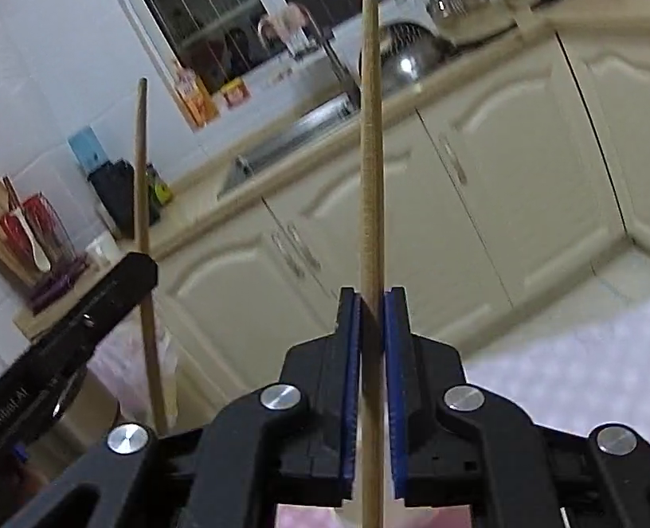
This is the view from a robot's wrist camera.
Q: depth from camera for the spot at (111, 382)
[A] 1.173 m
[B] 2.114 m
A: [A] 1.173 m
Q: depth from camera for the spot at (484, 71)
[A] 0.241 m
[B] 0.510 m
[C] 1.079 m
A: [C] 1.079 m
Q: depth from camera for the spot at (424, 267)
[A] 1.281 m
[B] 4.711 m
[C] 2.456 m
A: [A] 1.281 m
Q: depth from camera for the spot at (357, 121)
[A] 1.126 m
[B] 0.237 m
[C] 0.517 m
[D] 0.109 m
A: [A] 1.126 m
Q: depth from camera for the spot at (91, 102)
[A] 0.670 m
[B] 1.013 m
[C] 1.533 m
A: [C] 1.533 m
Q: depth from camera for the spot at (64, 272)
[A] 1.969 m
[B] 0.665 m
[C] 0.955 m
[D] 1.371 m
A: [D] 1.371 m
